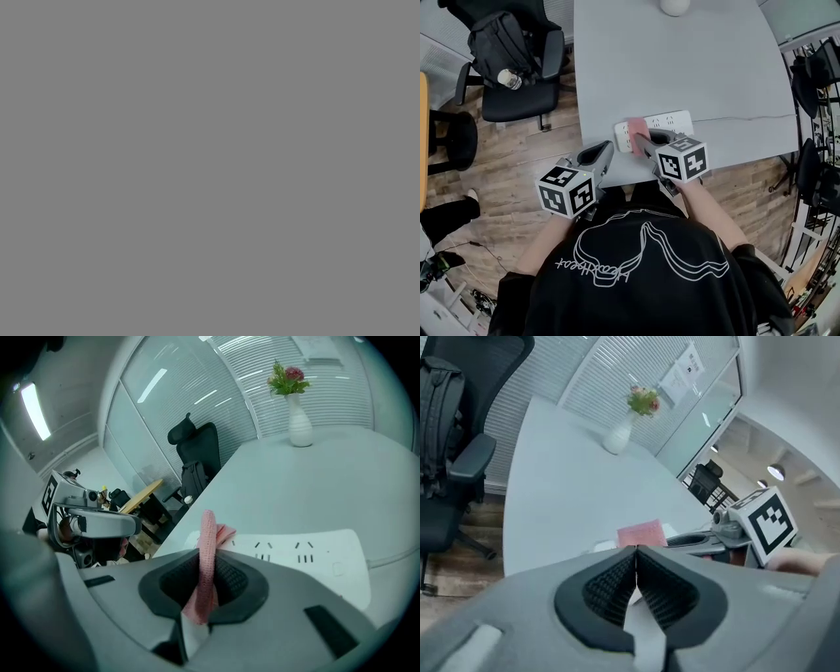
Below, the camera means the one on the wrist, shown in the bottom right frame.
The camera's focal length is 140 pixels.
- If you stretched a string from the cloth at x=642, y=532 straight to pixel x=616, y=502, how long would it be?
- 6.5 inches
- Depth reading at the cloth at x=642, y=532?
- 7.8 inches
- What depth does the camera see pixel x=646, y=527 at?
- 7.8 inches
- How far is pixel x=616, y=532 from pixel x=646, y=527?
- 3.6 inches
- Say the depth of pixel x=616, y=502.
- 13.7 inches
- Checking: how far is pixel x=588, y=350 from pixel x=688, y=419?
- 50.9 inches
